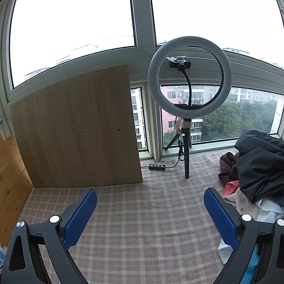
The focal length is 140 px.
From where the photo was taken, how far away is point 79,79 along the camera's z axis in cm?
37.0

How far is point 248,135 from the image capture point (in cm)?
42.3

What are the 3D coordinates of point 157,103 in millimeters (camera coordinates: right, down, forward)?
(43, -107, 372)

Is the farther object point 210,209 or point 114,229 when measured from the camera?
point 114,229

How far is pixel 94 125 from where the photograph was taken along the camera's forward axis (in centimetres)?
41.8

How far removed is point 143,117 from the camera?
0.530 m

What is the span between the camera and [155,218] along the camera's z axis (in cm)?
35.4

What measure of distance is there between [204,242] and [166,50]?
0.486m

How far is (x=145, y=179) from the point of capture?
49.5 cm

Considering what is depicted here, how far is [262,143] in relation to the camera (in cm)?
32.4

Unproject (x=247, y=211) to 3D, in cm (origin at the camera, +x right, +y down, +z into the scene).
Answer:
(27.9, 18.3, 25.8)

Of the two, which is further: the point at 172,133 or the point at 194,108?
the point at 172,133

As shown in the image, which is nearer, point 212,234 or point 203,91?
point 212,234

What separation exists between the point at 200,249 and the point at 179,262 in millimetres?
63

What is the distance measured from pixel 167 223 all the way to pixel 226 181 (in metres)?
0.245

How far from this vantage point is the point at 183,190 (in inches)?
16.78

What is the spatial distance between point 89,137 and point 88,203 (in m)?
0.364

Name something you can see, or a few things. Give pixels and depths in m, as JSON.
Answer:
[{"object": "checked cloth", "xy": [143, 211], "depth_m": 0.381}]
